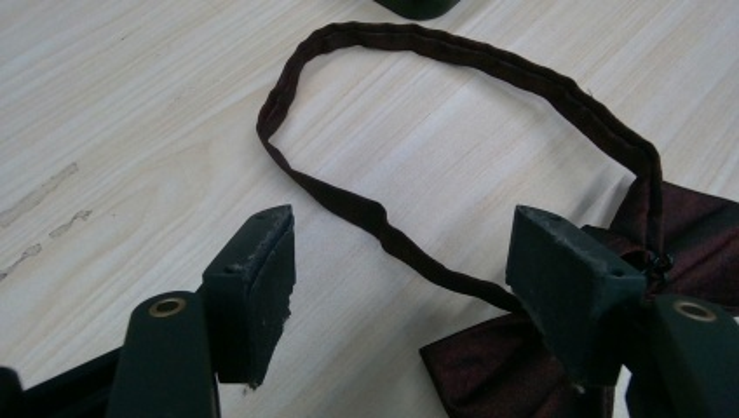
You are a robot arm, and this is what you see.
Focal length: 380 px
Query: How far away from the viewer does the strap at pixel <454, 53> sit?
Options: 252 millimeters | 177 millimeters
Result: 177 millimeters
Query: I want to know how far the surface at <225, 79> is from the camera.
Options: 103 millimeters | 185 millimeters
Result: 185 millimeters
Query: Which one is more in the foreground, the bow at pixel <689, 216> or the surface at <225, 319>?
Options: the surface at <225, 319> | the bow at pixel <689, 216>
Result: the surface at <225, 319>
